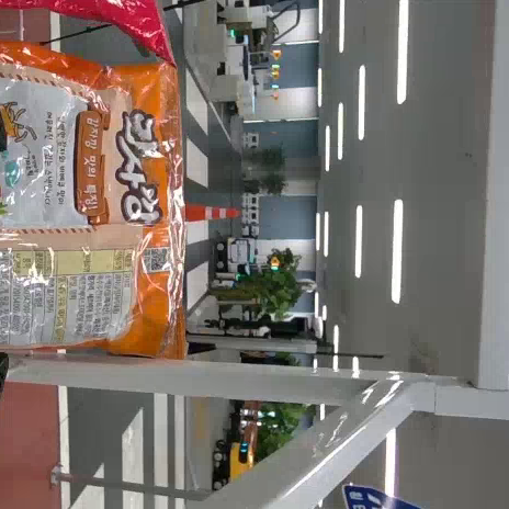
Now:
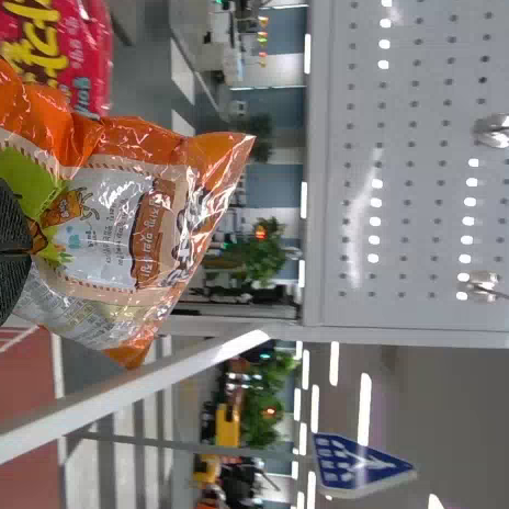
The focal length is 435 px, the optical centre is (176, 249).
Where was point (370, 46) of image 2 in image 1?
out of view
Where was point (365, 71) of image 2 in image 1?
out of view
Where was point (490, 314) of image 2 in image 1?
out of view
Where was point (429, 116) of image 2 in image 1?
out of view
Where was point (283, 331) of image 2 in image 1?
[437, 394]
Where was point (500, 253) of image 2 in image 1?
out of view
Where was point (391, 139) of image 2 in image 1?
out of view
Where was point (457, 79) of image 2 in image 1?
out of view
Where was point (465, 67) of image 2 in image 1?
out of view
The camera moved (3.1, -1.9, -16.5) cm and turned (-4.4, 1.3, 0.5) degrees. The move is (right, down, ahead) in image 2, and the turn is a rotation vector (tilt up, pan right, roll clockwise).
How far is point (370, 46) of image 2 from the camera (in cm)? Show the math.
Same point in image 1: out of view, so can't triangulate
Depth by eye ~ 34.7 cm
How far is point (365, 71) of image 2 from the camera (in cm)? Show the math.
Same point in image 1: out of view, so can't triangulate
Depth by eye ~ 35.0 cm
